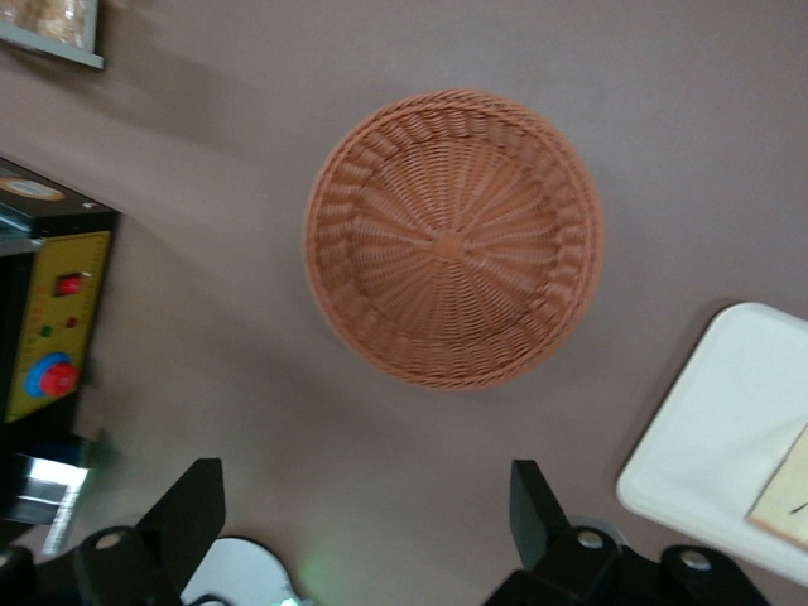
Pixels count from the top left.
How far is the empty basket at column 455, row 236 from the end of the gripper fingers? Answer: 38.4 cm
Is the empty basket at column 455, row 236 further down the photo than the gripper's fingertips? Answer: no
